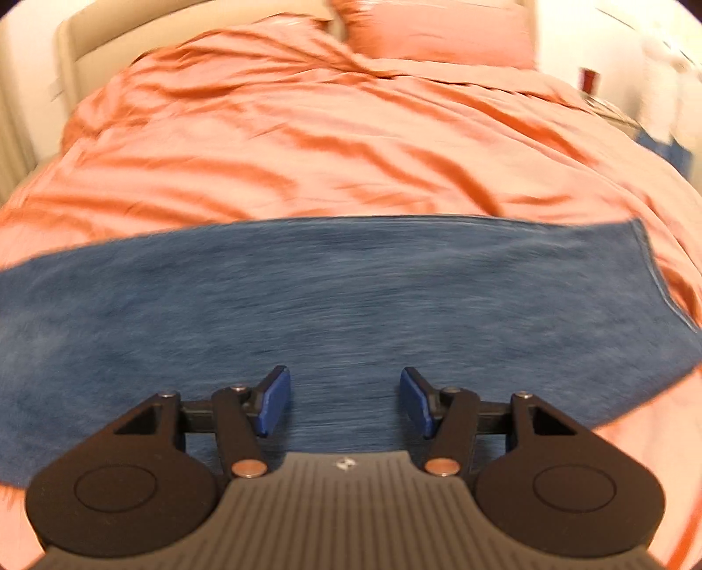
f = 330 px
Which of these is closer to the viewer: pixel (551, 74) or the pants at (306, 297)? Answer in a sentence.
The pants at (306, 297) are the nearer one.
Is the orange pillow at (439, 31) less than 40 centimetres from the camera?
No
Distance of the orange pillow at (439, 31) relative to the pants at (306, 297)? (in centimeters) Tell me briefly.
Roughly 90.2 centimetres in a straight line.
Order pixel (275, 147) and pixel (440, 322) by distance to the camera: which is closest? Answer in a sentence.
Pixel (440, 322) is nearer the lens.
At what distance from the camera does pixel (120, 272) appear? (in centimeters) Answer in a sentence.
It's roughly 24.1 centimetres from the lens.
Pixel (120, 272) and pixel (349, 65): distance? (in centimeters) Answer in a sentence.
The distance is about 68.0 centimetres.
